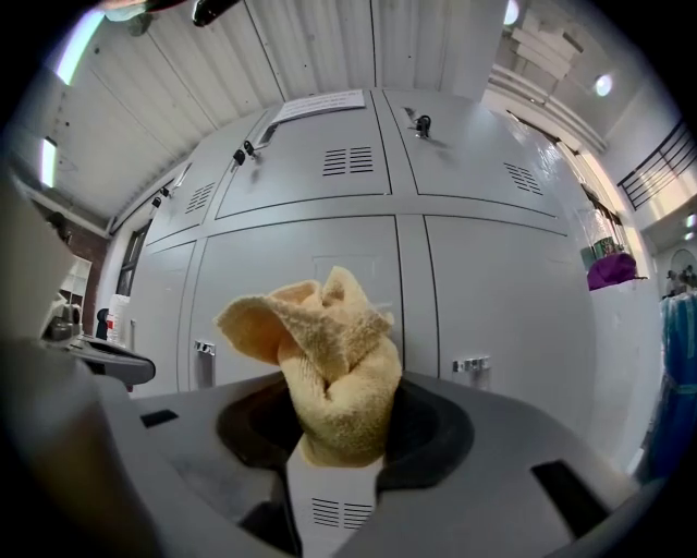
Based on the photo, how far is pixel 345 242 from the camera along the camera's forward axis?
0.538 feet

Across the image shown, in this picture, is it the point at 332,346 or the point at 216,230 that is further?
the point at 216,230

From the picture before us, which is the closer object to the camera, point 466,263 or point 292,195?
point 466,263

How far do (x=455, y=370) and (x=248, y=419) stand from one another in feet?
0.50

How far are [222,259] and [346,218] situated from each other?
165mm

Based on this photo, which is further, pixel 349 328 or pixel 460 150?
pixel 460 150

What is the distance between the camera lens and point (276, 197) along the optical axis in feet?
0.64

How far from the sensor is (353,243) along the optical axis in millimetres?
163

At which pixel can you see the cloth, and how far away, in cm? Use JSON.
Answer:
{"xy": [325, 359], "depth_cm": 6.6}

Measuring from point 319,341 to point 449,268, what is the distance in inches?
5.47

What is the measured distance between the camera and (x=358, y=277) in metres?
0.15

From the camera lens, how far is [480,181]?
0.546ft

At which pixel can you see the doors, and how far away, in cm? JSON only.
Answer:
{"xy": [261, 262], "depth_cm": 17.2}

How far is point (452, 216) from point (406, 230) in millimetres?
59

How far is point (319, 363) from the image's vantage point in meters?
0.07

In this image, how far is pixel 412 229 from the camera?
6.25 inches

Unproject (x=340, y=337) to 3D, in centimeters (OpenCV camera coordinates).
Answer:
(-0.3, 2.3, 6.8)

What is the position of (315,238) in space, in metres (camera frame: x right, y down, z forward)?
(-0.035, -0.049, 0.170)

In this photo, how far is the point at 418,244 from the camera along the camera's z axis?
0.15m
